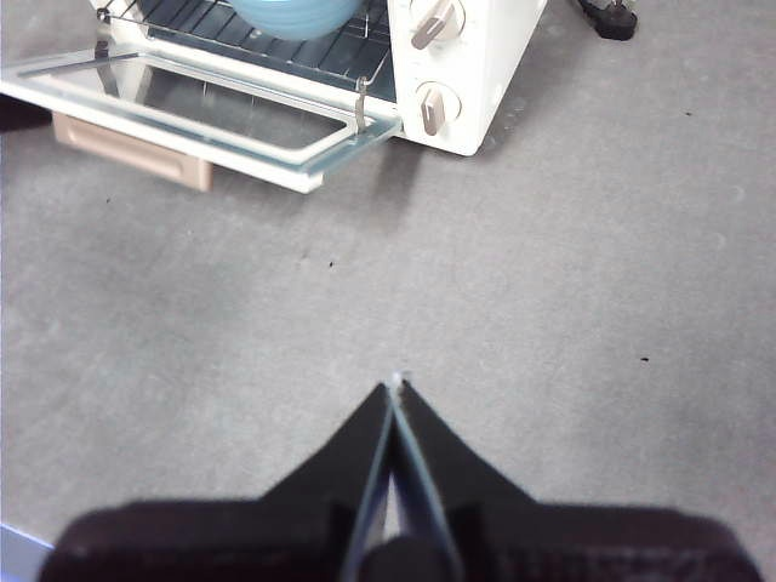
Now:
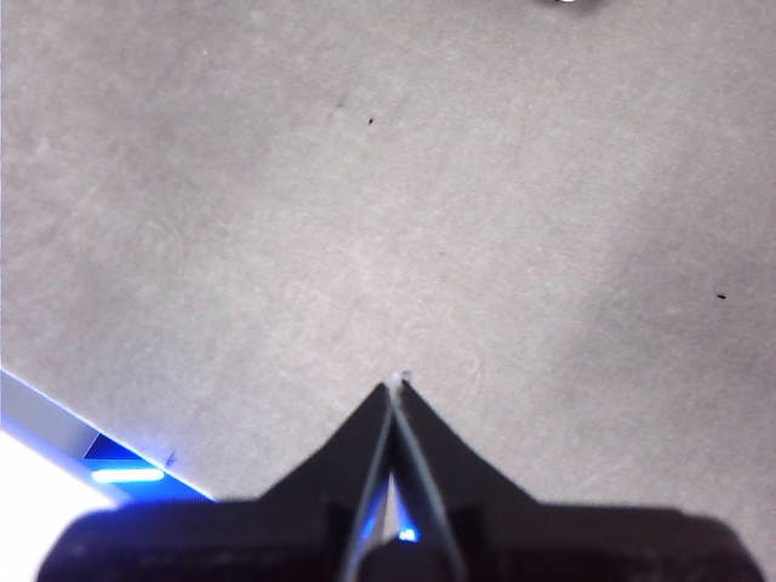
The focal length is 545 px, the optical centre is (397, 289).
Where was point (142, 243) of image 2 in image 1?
[144, 394]
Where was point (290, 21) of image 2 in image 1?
[257, 200]
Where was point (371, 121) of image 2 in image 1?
[331, 265]
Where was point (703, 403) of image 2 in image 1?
[654, 453]
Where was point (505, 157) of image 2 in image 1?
[444, 275]
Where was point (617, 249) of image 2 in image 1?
[550, 333]
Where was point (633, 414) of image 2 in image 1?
[595, 474]
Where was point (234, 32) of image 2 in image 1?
[213, 214]
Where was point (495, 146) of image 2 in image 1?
[434, 268]
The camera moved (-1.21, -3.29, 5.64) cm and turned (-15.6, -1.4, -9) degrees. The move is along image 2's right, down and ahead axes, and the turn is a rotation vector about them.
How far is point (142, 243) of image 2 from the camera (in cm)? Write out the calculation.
Match in image 1: (144, 394)
Lens distortion: small
Without the rotation = (144, 394) rotated by (15.6, 1.4, 9) degrees = (160, 205)
Shift in y = 205 - 243 = -38 px
Pixels from centre = 205 - 289 = -84 px
Depth = (focal length * move down - pixels from centre * move ahead) / shift = (545 * (-3.29) - (-84) * 5.64) / (-38) = (-1793.05 - (-473.76)) / (-38) = -1319.29 / (-38) = 34.7 cm
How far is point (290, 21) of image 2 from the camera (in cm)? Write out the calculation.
Match in image 1: (257, 200)
Lens distortion: small
Without the rotation = (257, 200) rotated by (15.6, 1.4, 9) degrees = (288, 15)
Shift in y = 15 - 21 = -6 px, too small to triangulate
Depth by eye ≈ 38.4 cm
